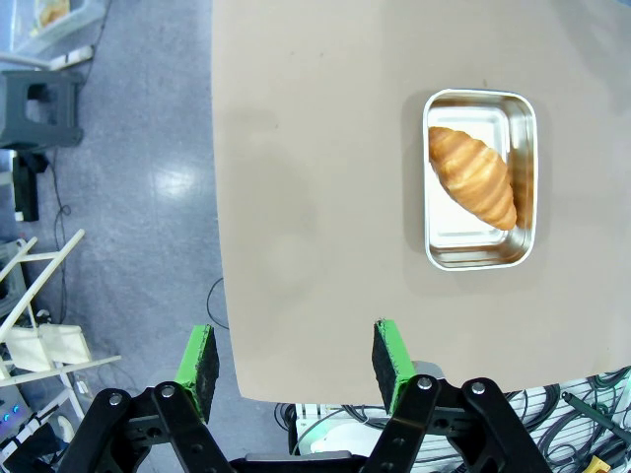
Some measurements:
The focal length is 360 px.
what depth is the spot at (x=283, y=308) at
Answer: 44.4 centimetres
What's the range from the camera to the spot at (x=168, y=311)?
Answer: 150.9 centimetres
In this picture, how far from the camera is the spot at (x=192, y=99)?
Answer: 126.2 centimetres
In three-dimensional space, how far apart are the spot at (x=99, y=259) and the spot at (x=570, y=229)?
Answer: 172.2 centimetres
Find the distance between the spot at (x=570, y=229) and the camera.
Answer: 37.6 centimetres
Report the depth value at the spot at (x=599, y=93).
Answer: 32.4 centimetres
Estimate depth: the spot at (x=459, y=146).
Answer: 33.5 centimetres
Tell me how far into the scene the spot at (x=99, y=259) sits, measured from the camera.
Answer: 148.1 centimetres
